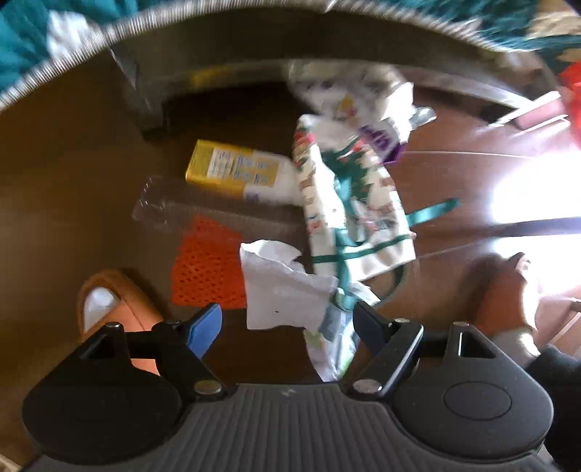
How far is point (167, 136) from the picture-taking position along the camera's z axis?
0.290m

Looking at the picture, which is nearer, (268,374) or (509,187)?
(268,374)

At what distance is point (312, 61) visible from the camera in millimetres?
211

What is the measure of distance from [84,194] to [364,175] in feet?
1.145

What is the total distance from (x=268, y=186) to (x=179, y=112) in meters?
0.160

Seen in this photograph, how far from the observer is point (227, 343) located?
0.972 ft

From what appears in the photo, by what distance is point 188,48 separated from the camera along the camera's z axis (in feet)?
0.543

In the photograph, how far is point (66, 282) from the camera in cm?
26.9

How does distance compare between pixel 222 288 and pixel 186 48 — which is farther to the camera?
pixel 222 288

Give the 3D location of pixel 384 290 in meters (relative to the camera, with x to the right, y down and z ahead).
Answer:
(0.121, 0.062, 0.317)

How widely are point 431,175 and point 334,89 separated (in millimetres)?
181

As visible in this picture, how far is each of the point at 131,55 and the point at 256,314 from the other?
0.921 ft

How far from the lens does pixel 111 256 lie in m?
0.278

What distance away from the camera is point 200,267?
28.7 cm

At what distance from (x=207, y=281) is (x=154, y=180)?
5.30 inches

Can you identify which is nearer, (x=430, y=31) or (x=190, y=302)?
(x=430, y=31)

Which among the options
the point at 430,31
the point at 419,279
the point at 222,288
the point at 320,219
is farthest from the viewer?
the point at 419,279

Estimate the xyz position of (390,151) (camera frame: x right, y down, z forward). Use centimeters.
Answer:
(12.1, -10.4, 29.0)

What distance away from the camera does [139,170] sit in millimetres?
285

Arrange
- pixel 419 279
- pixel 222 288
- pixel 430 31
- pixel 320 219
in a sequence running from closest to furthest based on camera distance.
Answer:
pixel 430 31 → pixel 320 219 → pixel 222 288 → pixel 419 279

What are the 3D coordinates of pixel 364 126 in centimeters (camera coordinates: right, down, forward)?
(8.8, -12.9, 28.1)

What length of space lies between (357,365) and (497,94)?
42.8 centimetres

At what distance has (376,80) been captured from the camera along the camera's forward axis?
25.3 cm
